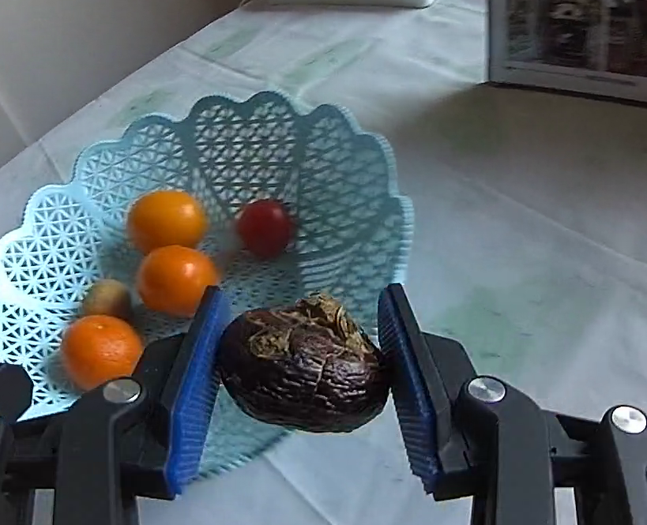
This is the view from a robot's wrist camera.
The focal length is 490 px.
In this image, the depth of pixel (563, 518) is roughly 14.7 cm.
In camera coordinates, pixel (157, 65) has a depth of 44.6 cm.
In camera coordinates, pixel (354, 239) has a depth of 22.2 cm.
